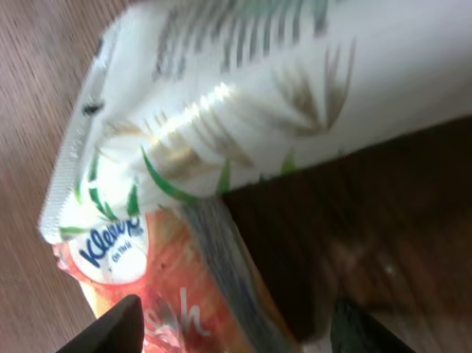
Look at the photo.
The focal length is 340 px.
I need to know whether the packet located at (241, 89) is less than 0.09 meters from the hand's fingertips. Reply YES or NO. YES
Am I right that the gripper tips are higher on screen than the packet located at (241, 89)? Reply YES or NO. NO
